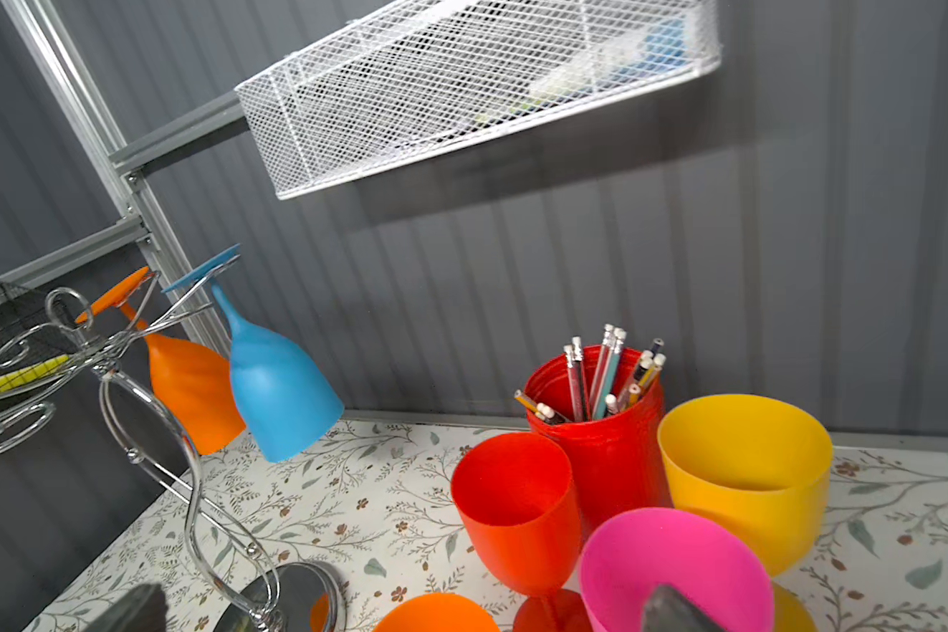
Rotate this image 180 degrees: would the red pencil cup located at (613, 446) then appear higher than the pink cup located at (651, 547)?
no

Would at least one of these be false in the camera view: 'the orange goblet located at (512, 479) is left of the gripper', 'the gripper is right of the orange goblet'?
yes

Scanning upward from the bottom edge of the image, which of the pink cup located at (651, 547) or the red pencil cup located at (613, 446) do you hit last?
the red pencil cup

